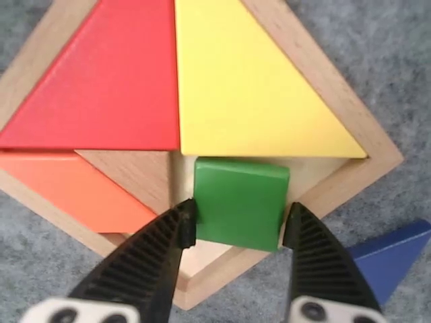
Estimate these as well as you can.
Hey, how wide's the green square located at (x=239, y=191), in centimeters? 3.6 centimeters
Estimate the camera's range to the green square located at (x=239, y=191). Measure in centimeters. 11.8 centimeters
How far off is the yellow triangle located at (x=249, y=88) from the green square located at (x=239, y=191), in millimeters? 39 millimeters
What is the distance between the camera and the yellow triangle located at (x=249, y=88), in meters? 0.108 meters
